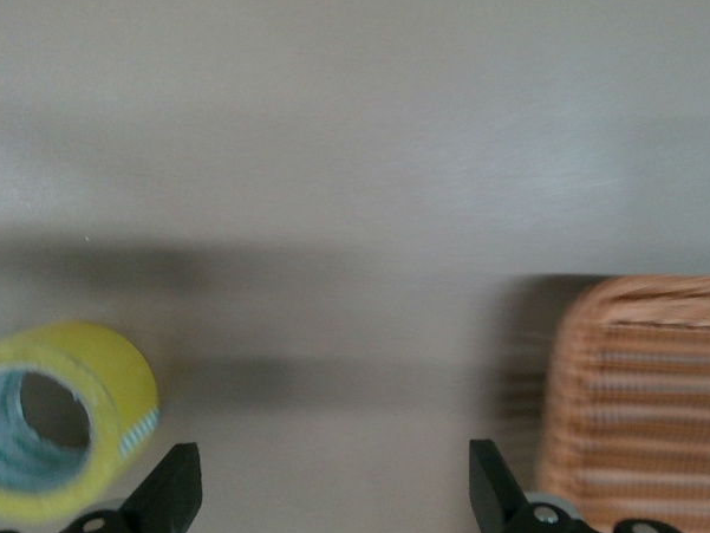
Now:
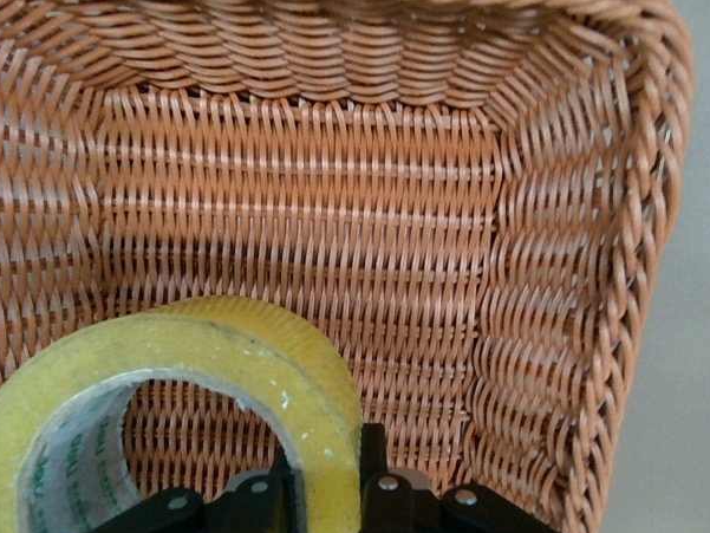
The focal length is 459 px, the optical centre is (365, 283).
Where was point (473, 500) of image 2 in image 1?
on the gripper
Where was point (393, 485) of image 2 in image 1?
on the gripper
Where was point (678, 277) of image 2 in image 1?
out of view
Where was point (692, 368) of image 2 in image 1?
out of view
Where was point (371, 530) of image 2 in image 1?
on the gripper
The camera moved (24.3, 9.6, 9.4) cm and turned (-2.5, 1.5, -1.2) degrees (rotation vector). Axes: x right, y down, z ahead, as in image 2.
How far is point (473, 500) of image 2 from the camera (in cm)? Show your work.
Match in image 1: it moves with the camera, so can't triangulate
Depth ≈ 10.7 cm
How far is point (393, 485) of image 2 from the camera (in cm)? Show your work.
Match in image 1: it moves with the camera, so can't triangulate
Depth ≈ 11.7 cm
